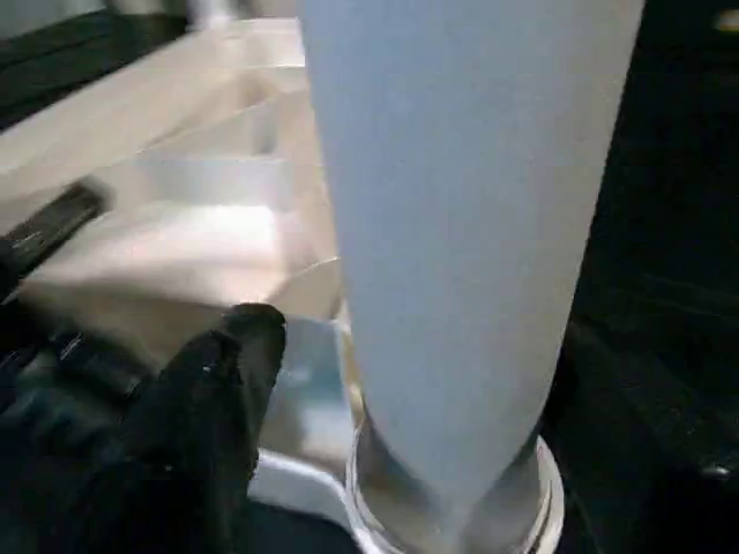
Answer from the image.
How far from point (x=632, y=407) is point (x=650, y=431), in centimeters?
0.4 cm
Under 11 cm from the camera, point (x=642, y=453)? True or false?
True
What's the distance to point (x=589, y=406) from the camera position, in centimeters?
7.6 cm
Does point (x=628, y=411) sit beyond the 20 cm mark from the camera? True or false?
False
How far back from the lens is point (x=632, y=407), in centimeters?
6.7 cm
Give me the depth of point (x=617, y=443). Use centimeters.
7.0 cm
